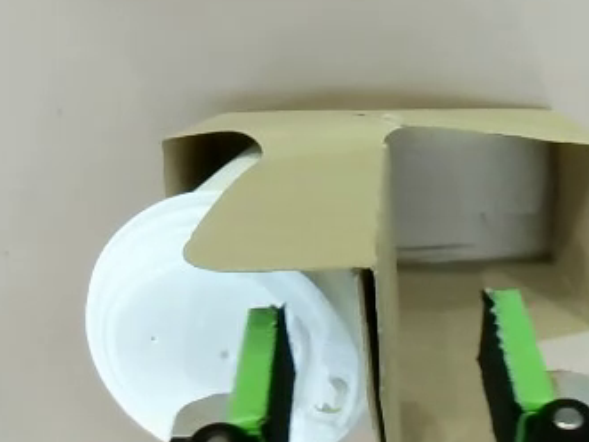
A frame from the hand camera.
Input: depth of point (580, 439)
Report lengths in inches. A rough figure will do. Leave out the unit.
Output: 4
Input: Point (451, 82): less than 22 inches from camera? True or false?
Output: true
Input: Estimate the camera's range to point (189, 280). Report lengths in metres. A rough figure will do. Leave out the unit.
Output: 0.20
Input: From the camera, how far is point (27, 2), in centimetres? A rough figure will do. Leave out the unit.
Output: 33
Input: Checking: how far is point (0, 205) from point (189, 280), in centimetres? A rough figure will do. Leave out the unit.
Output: 22
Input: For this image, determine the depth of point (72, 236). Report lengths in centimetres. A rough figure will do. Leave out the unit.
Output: 37
